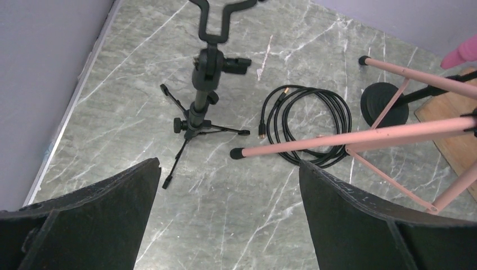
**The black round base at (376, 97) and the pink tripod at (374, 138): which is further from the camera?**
the black round base

